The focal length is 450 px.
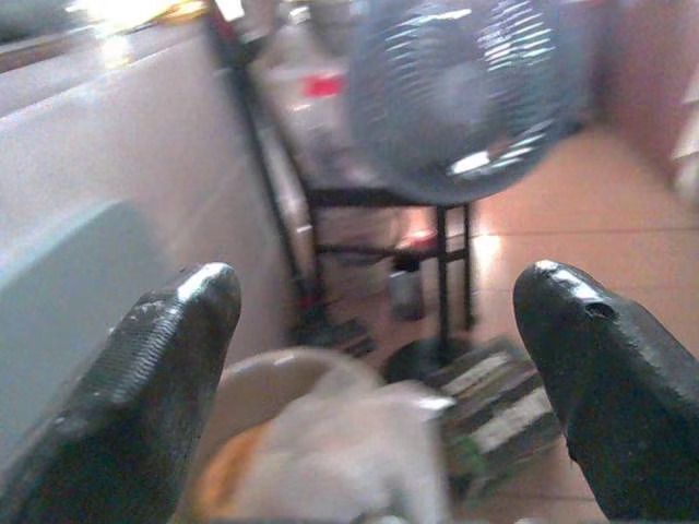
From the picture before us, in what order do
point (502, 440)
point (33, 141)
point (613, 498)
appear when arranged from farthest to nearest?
point (502, 440), point (33, 141), point (613, 498)

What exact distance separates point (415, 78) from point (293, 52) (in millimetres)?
442

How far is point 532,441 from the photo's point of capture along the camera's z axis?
74.3cm

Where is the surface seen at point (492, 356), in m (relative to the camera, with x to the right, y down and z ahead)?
(0.263, 0.181, 0.836)

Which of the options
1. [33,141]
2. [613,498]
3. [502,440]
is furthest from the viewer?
[502,440]

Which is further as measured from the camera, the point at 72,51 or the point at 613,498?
the point at 72,51

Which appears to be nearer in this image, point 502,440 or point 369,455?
point 369,455

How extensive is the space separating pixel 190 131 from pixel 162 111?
0.248 feet

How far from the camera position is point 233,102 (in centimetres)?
83.5

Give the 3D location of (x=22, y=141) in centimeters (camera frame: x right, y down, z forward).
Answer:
(-31.7, -11.4, 42.4)

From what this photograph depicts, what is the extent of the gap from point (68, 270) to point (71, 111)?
0.179m

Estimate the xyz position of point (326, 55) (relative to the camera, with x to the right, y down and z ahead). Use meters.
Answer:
(-0.049, -0.378, 0.816)

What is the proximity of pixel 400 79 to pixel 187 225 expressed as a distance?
1.302 feet

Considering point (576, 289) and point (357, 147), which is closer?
point (576, 289)

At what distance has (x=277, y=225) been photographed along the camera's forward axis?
96.9 centimetres

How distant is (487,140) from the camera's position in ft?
1.643

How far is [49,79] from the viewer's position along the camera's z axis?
1.497 ft

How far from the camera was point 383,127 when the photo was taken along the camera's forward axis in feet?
1.605

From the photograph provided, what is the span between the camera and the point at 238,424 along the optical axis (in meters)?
0.608

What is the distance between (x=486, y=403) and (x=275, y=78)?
0.695 m

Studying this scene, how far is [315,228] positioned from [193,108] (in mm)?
393

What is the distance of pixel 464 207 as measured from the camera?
903mm

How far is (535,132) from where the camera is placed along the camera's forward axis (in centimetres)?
50.4
